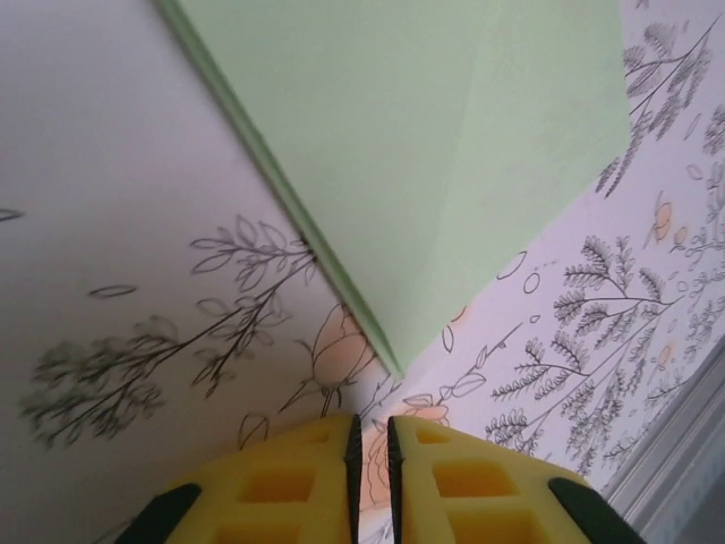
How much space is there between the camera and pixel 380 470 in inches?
4.19

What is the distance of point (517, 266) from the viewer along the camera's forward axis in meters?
0.11

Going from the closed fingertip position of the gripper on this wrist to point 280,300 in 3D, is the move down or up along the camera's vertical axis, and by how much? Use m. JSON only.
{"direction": "up", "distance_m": 0.029}

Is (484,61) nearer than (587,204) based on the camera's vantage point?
Yes

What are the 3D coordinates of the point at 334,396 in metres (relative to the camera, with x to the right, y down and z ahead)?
(-0.007, 0.026, 0.092)

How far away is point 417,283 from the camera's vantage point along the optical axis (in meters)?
0.10

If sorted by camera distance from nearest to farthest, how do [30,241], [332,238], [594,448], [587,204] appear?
[30,241] → [332,238] → [587,204] → [594,448]

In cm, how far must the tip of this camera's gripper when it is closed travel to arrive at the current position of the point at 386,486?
2.5

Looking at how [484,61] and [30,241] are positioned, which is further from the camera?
[484,61]

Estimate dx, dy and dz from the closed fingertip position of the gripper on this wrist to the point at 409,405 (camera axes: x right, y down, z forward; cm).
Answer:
(0.9, -0.3, 1.2)

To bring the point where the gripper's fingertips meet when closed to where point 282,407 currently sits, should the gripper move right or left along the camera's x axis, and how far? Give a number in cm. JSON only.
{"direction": "left", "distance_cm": 1.8}

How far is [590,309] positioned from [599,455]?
0.08 m

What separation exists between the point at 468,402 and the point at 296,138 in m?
0.08

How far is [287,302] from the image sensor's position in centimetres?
8.0

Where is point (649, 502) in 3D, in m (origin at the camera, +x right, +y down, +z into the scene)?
(0.148, 0.120, 0.229)

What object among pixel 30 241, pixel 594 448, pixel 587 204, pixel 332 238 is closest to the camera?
pixel 30 241

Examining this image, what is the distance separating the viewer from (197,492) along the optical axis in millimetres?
62

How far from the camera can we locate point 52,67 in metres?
0.05

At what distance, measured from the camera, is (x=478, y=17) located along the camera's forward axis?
86 millimetres

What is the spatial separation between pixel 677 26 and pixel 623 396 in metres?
0.13

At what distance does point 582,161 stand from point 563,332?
2.03 inches

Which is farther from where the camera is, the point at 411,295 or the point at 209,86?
the point at 411,295

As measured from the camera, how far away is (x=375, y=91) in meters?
0.08

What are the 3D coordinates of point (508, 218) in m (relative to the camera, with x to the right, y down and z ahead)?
(0.034, -0.013, 0.107)

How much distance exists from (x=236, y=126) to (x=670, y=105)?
13.5 cm

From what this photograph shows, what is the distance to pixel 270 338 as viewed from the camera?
80 millimetres
